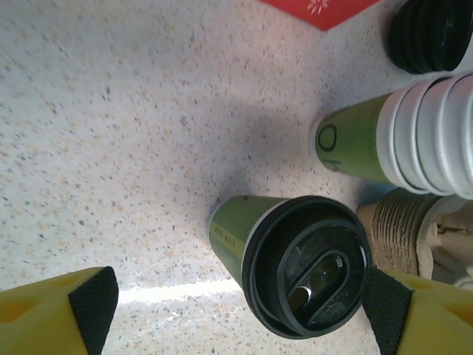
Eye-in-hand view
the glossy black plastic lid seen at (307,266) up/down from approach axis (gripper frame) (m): 0.05 down
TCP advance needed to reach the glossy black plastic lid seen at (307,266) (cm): 5
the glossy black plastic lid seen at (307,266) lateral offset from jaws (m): 0.04 right
